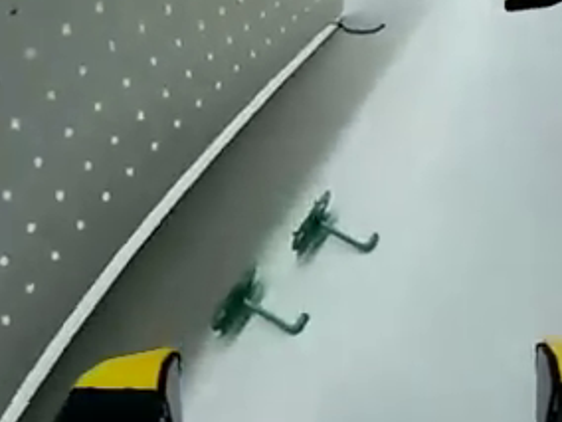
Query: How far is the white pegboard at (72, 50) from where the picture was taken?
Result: 20.0 cm.
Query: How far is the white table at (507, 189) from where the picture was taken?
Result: 25.4 cm.
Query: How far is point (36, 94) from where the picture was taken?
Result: 18.9 cm.
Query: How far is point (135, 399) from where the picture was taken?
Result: 8.8 cm.
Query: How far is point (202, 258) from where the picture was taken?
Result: 27.1 cm.
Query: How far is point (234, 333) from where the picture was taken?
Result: 23.1 cm.
